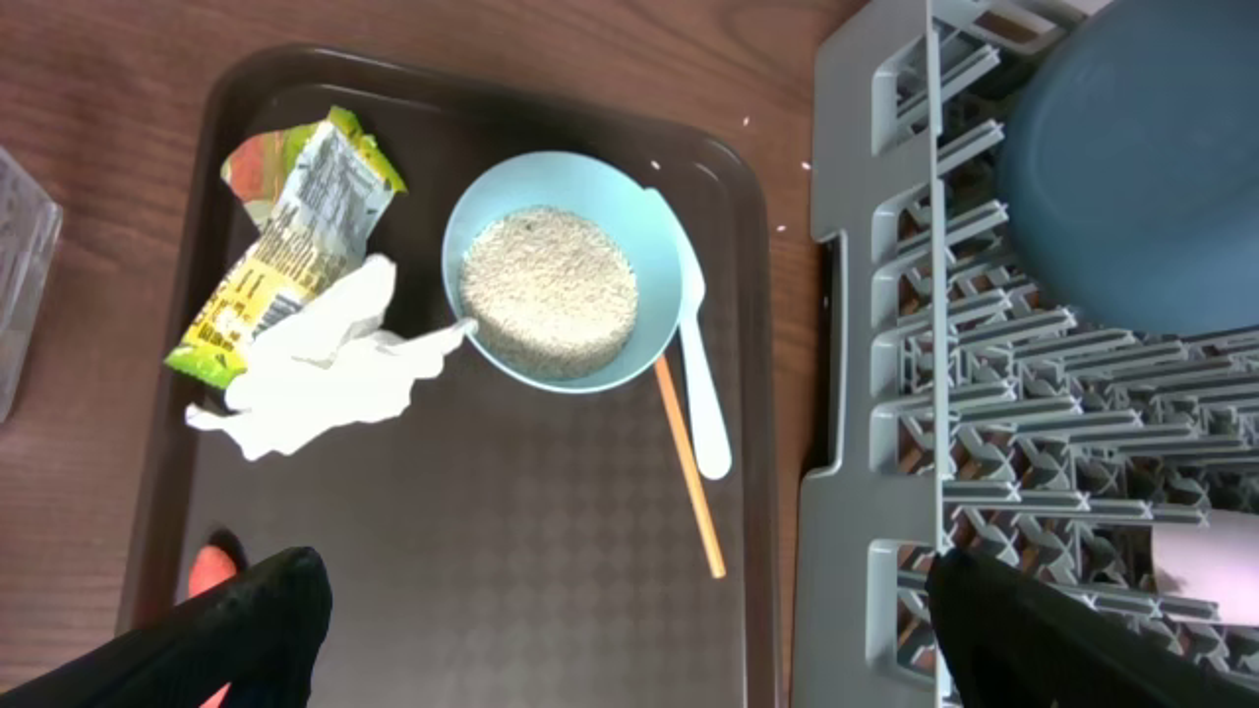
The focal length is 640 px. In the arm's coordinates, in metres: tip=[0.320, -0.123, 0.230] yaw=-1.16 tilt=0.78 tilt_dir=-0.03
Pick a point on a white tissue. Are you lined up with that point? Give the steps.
White tissue: at (329, 376)
Where the gripper would land if it went straight down: (441, 526)
Gap right in the picture ≈ -0.054 m
Gap up in the picture ≈ 0.063 m
Picture right, in the arm's axes = (cos(yaw), sin(yaw)) = (cos(-1.16), sin(-1.16)) = (0.399, -0.917)
Picture up, in the arm's axes = (-sin(yaw), cos(yaw)) = (0.917, 0.399)
Move = gap right · picture right + gap up · picture up = -0.054 · (0.399, -0.917) + 0.063 · (0.917, 0.399) = (0.036, 0.075) m
Goal = tip + move = (0.320, -0.123) + (0.036, 0.075) = (0.356, -0.048) m
Distance to move = √(0.036² + 0.075²) = 0.083 m
Lined up (within 0.02 m)? 0.083 ≥ 0.02, so no
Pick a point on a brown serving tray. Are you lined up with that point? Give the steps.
Brown serving tray: at (492, 510)
Where the gripper would land if it went straight down: (441, 526)
Gap right in the picture ≈ 0.023 m
Gap up in the picture ≈ 0.008 m
Picture right, in the arm's axes = (cos(yaw), sin(yaw)) = (cos(-1.16), sin(-1.16)) = (0.399, -0.917)
Picture up, in the arm's axes = (-sin(yaw), cos(yaw)) = (0.917, 0.399)
Move = gap right · picture right + gap up · picture up = 0.023 · (0.399, -0.917) + 0.008 · (0.917, 0.399) = (0.017, -0.018) m
Goal = tip + move = (0.320, -0.123) + (0.017, -0.018) = (0.337, -0.141) m
Distance to move = √(0.017² + (-0.018)²) = 0.025 m
Lined up (within 0.02 m)? 0.025 ≥ 0.02, so no
